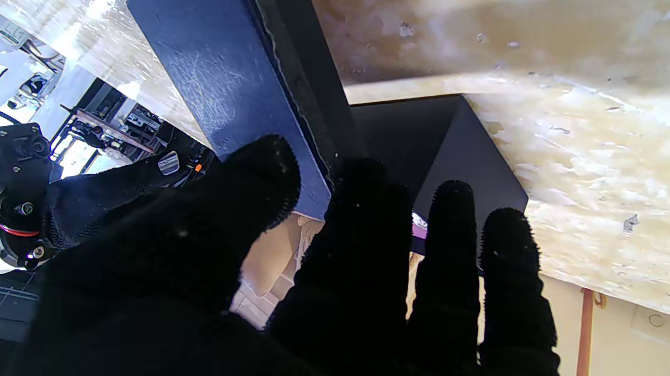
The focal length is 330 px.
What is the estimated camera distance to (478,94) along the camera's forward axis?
184 mm

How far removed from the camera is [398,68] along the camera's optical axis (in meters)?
0.198

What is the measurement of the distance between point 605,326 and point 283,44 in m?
0.508

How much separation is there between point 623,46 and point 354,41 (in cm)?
12.8

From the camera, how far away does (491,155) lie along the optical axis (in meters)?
0.217

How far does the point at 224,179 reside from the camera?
84 mm

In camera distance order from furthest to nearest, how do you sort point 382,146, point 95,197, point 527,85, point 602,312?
1. point 602,312
2. point 95,197
3. point 382,146
4. point 527,85

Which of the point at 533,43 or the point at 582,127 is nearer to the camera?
the point at 533,43

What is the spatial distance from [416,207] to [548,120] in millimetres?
86

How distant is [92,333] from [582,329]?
20.92 inches

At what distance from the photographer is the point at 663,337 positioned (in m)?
0.358

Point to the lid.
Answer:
[230, 74]

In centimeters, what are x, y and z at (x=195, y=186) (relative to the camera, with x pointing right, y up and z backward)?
(-3.3, 0.0, -8.0)

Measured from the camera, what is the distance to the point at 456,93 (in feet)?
0.630

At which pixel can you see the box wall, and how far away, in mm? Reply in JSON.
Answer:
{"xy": [449, 146], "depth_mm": 185}

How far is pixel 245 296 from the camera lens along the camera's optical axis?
75.4 centimetres

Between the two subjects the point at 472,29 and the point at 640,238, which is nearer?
the point at 472,29

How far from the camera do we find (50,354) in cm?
5.1

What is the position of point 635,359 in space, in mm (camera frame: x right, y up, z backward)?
(356, -203, -365)
